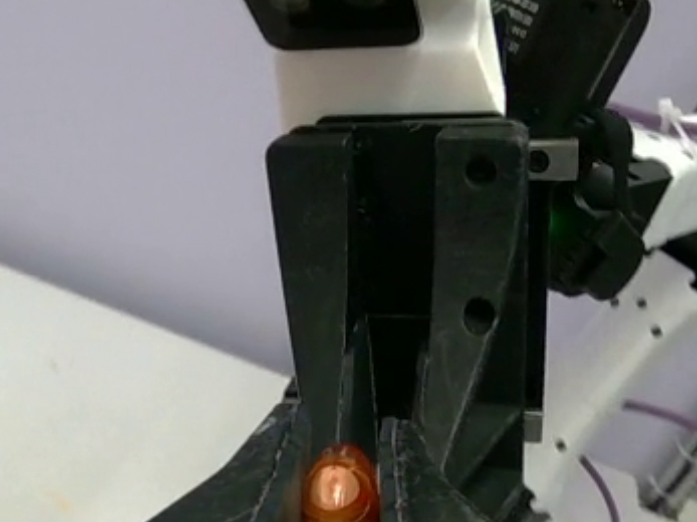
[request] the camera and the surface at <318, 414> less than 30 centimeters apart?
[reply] Yes.
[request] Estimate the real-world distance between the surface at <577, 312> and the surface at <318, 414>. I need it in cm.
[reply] 63.5
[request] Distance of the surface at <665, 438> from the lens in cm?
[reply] 83.6
